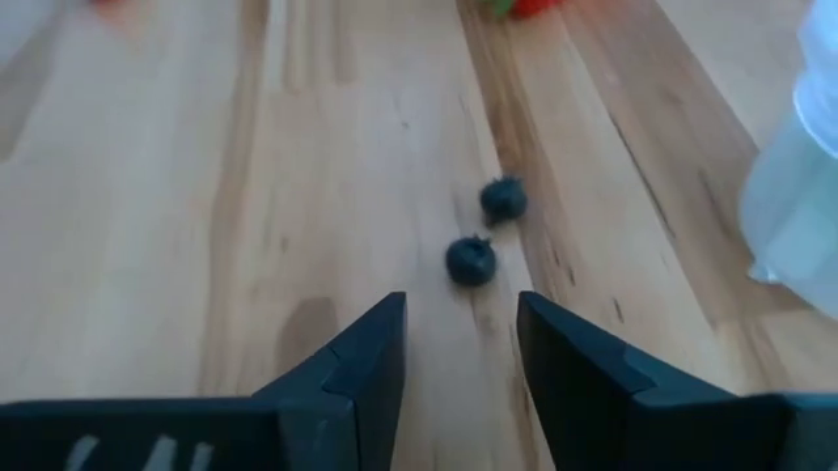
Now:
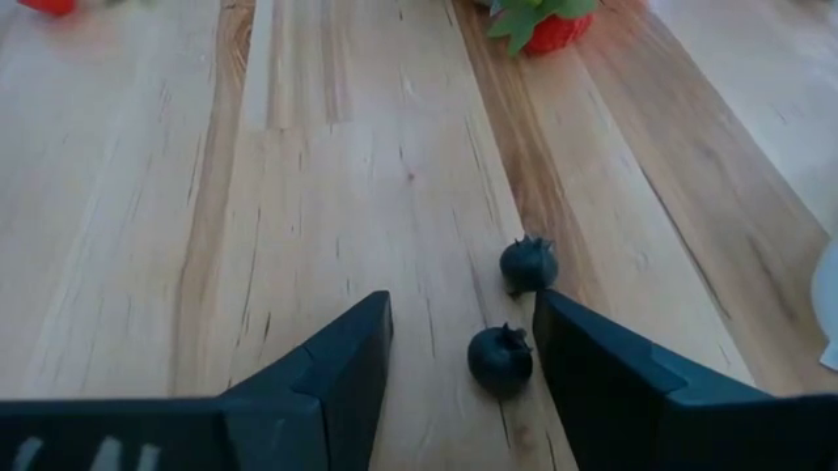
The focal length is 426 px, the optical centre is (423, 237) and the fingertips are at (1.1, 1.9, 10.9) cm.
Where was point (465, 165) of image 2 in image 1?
[452, 113]
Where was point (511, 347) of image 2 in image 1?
[480, 253]
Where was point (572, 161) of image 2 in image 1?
[546, 105]
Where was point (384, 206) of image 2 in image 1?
[382, 153]
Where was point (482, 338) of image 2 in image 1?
[458, 244]
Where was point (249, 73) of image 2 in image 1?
[268, 38]
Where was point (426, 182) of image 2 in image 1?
[418, 130]
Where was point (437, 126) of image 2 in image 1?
[430, 82]
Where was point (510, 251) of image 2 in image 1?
[487, 188]
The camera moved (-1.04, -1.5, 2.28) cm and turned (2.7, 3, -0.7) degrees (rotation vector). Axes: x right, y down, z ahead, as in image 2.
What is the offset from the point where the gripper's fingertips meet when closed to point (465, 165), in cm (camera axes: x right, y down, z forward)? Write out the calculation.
In image 1: (452, 113)
Lens distortion: small
Without the rotation = (452, 113) rotated by (-2.7, -3, 0.7) degrees = (431, 135)
Disparity in x = 431 - 465 = -34 px
Pixels from centre = 431 - 423 = 8 px
Depth = (focal length * move right - pixels from centre * move ahead) / disparity = (426 * (-1.04) - 8 * 2.28) / (-34) = (-443.04 - 18.24) / (-34) = -461.28 / (-34) = 13.6 cm
Right of the camera = (x - centre x) * depth / focal length = (465 - 423) * 13.6 / 426 = 1.3 cm
Down from the camera = (y - centre y) * depth / focal length = (165 - 237) * 13.6 / 426 = -2.3 cm
Offset = (right, down, depth) - fingertips = (1.3, -2.3, 13.6) - (1.1, 1.9, 10.9) = (0.2, -4.2, 2.7) cm
Between the fingers? no
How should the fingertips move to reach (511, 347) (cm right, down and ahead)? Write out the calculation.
In image 1: (480, 253)
Lens distortion: small
Without the rotation = (480, 253) rotated by (-2.7, -3, 0.7) degrees = (457, 274)
Disparity in y = 274 - 347 = -73 px
Pixels from centre = 274 - 237 = 37 px
Depth = (focal length * move down - pixels from centre * move ahead) / disparity = (426 * (-1.5) - 37 * 2.28) / (-73) = (-639 - 84.36) / (-73) = -723.36 / (-73) = 9.9 cm
Right of the camera = (x - centre x) * depth / focal length = (511 - 423) * 9.9 / 426 = 2.0 cm
Down from the camera = (y - centre y) * depth / focal length = (347 - 237) * 9.9 / 426 = 2.6 cm
Offset = (right, down, depth) - fingertips = (2.0, 2.6, 9.9) - (1.1, 1.9, 10.9) = (0.9, 0.7, -1.0) cm
Between the fingers? yes
